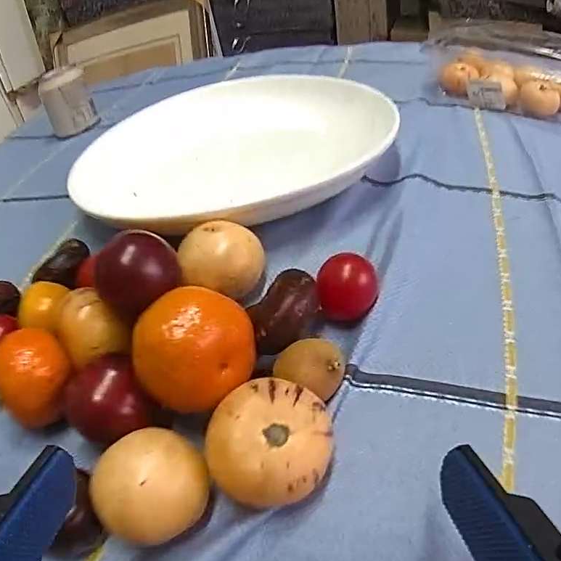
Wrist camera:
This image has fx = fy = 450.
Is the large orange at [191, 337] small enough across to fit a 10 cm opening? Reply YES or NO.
YES.
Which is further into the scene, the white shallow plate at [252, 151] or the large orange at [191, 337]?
The white shallow plate.
